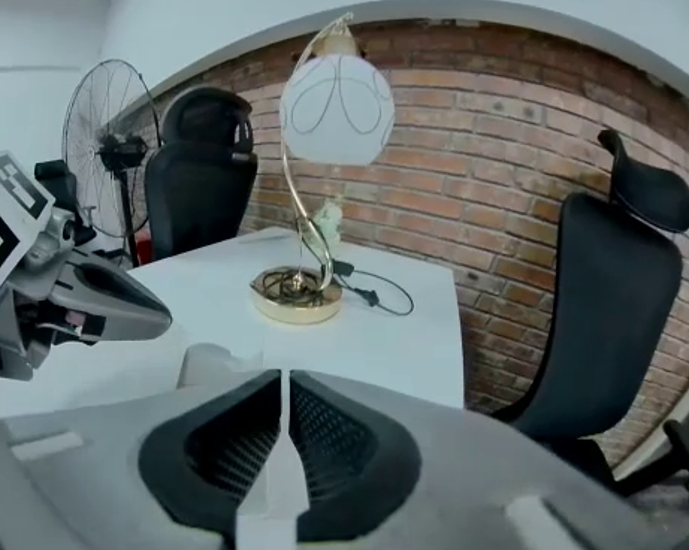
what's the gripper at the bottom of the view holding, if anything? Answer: nothing that i can see
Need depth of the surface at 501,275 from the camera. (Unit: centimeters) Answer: 64.7 centimeters.
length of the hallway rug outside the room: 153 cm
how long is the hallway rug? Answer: the hallway rug is 153 cm long.
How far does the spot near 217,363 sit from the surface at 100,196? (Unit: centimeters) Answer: 263.1 centimeters.
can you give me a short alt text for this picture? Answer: a gripper's view of a gold lamp with a white shade on a white table, with black office chairs and a fan nearby.
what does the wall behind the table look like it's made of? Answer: reddish-brown bricks
